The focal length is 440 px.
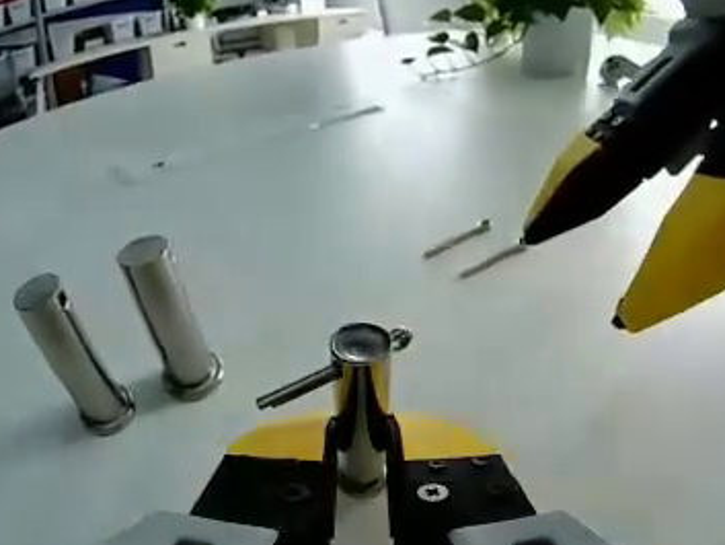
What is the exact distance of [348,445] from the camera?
11.1cm

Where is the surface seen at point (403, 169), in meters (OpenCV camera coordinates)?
(0.032, -0.080, 0.332)

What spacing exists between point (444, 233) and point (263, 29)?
3614 mm

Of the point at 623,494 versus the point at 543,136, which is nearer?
the point at 623,494

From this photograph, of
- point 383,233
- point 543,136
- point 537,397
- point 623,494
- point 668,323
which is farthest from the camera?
point 543,136

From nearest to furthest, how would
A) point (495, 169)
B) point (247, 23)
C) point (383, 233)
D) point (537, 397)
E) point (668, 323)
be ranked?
point (537, 397)
point (668, 323)
point (383, 233)
point (495, 169)
point (247, 23)

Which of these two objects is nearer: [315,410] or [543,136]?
[315,410]

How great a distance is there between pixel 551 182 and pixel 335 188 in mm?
183

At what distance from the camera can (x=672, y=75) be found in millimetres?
122

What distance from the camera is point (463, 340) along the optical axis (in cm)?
18.5

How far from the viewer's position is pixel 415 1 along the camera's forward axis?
145.4 centimetres

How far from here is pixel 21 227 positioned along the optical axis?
28.4cm

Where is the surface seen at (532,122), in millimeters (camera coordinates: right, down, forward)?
(188, -160, 431)

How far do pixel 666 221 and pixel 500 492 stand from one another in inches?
3.29

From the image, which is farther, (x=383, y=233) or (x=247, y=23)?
(x=247, y=23)

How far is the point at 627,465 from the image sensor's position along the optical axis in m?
0.125

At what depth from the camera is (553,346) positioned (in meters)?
0.177

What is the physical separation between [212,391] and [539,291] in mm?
160

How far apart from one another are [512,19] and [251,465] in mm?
708

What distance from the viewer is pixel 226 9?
3094mm

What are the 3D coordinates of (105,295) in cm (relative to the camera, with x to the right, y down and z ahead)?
(-14.4, 1.6, 21.5)

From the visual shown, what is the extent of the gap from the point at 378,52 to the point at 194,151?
0.618 meters

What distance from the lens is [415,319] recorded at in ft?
0.648
